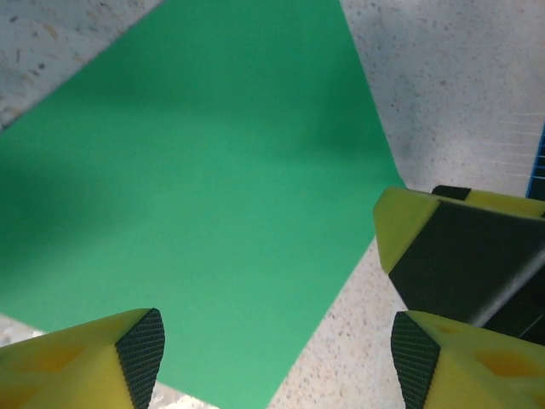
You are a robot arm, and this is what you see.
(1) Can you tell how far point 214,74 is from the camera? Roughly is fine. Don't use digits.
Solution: thirteen centimetres
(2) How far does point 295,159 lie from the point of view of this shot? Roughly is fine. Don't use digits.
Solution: seventeen centimetres
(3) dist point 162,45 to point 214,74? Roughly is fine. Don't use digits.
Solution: two centimetres
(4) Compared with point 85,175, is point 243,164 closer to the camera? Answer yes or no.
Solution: no
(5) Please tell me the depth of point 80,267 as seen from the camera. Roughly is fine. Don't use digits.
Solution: eleven centimetres
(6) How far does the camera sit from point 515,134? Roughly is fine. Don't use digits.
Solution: forty-three centimetres
